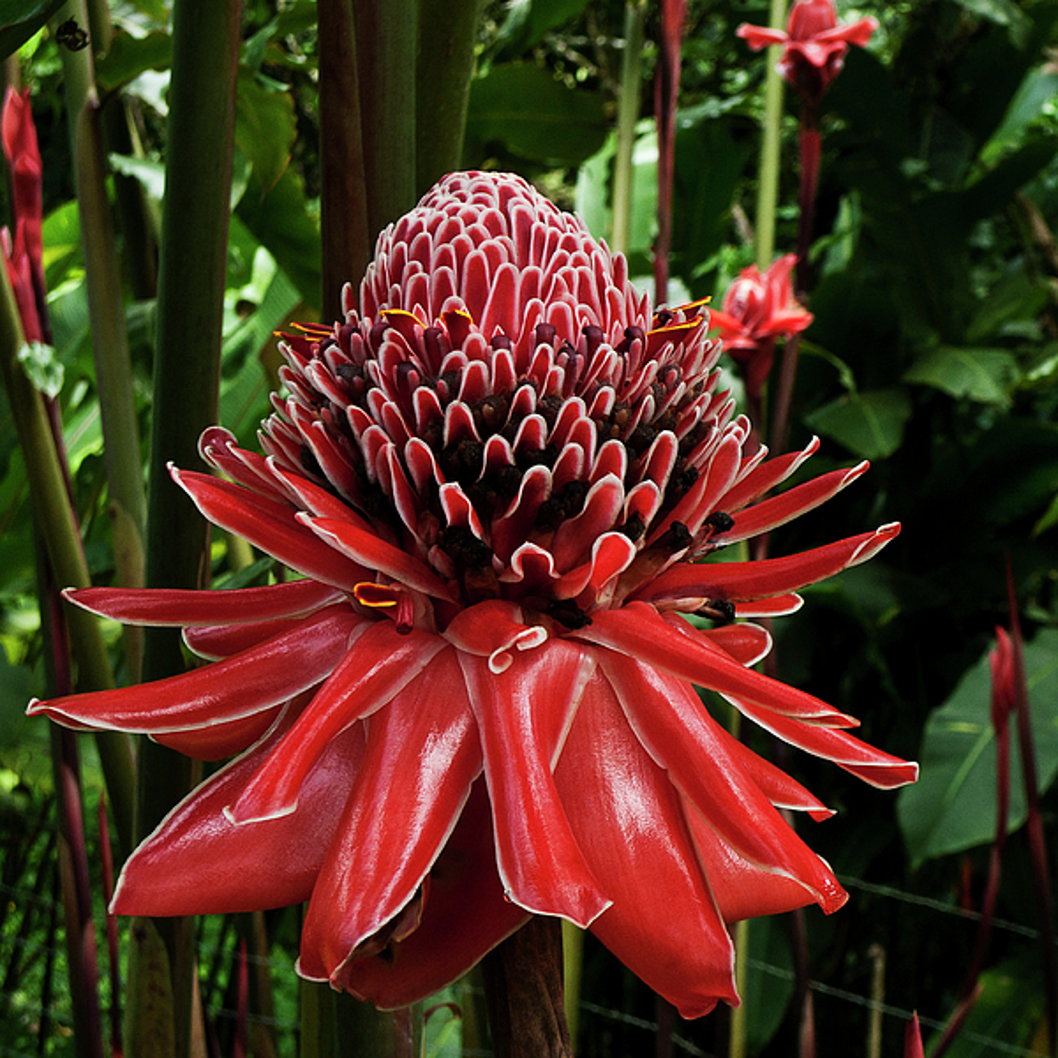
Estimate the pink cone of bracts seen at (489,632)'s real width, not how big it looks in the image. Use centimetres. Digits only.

15.9

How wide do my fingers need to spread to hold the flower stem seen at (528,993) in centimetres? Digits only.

1.5

